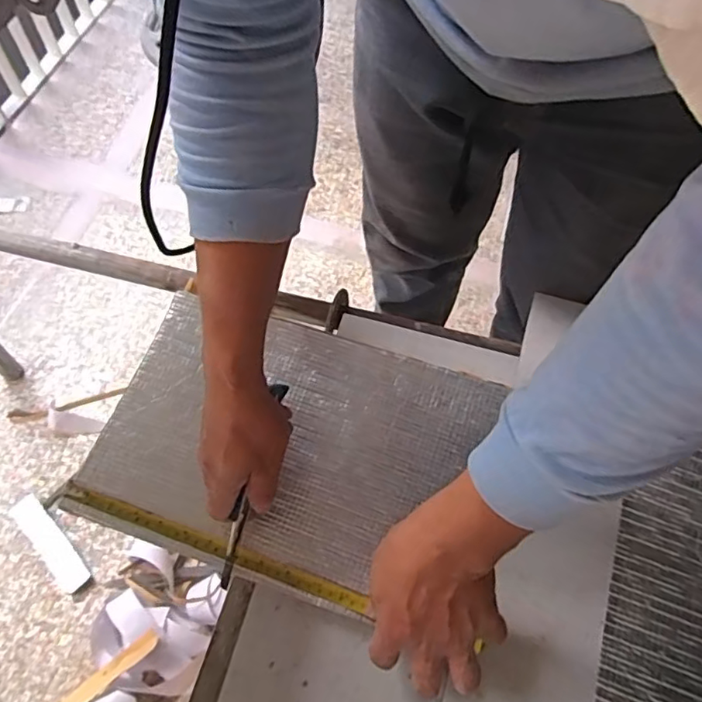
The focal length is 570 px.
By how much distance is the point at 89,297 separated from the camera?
124.8 cm

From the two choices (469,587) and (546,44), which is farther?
(469,587)

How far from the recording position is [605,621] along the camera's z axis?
0.485 m

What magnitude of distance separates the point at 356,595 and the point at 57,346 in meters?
0.962

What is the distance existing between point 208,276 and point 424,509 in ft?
0.743

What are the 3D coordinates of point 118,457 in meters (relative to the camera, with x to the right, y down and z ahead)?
(-0.227, 0.104, 0.545)

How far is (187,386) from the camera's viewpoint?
580 millimetres

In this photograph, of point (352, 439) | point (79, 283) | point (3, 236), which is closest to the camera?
point (352, 439)

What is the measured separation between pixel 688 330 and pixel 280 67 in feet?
0.916

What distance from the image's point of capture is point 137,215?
1.348 metres

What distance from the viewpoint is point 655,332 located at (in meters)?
0.275

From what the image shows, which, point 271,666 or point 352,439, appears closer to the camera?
point 271,666

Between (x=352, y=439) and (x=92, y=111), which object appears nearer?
(x=352, y=439)

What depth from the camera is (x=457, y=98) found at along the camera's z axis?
0.473 m

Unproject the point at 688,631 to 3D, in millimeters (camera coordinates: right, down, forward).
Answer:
(283, 237, 491)

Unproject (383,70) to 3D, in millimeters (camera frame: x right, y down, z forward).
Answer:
(29, -259, 523)

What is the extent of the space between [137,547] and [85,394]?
0.350 meters

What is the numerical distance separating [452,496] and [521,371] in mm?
225

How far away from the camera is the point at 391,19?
1.580ft

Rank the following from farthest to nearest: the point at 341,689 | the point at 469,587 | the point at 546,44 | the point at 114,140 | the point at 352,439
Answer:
the point at 114,140
the point at 352,439
the point at 341,689
the point at 469,587
the point at 546,44

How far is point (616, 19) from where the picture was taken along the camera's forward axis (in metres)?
0.262

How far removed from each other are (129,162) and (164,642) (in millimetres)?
1104

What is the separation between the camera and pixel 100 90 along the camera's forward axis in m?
1.571
